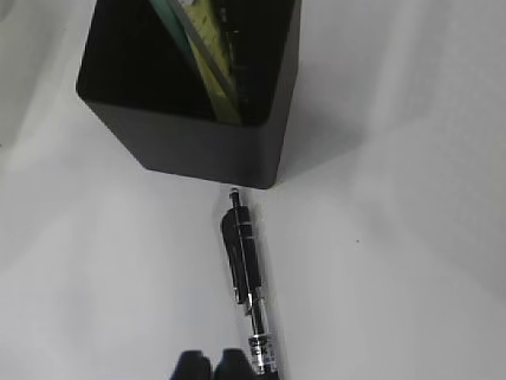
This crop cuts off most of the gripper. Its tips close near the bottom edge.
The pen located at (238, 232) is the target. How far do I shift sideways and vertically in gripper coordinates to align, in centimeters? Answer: right by 1.9, down by 4.4
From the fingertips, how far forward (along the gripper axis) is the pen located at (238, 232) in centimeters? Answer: 17.5
